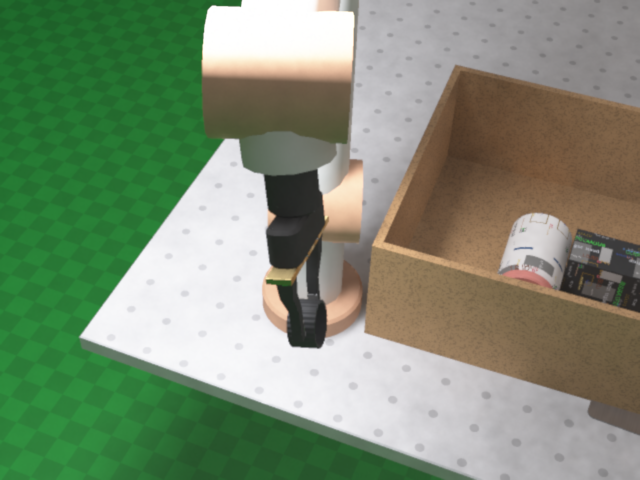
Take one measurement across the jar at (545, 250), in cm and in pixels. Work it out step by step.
True size: about 8.2 cm
Edge pixels: (508, 240), (567, 256)
Size in pixels = sqrt((567 - 508)^2 + (256 - 240)^2) = 61 px
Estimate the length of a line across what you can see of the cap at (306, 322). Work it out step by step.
True size: about 4.2 cm
Edge pixels: (306, 299), (306, 347)
Size in pixels = 347 - 299 = 48 px
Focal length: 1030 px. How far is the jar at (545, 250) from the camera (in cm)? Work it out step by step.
Distance from the camera = focal length * true size / size in pixels = 1030 * 8.2 / 61 = 138.5 cm
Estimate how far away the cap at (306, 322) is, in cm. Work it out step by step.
Distance from the camera = focal length * true size / size in pixels = 1030 * 4.2 / 48 = 90.1 cm
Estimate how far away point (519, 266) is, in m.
1.368
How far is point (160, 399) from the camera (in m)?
2.307
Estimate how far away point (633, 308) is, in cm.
140.1
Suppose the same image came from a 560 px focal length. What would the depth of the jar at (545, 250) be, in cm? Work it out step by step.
Distance from the camera = focal length * true size / size in pixels = 560 * 8.2 / 61 = 75.3 cm
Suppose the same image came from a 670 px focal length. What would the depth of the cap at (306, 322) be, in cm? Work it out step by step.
Distance from the camera = focal length * true size / size in pixels = 670 * 4.2 / 48 = 58.6 cm
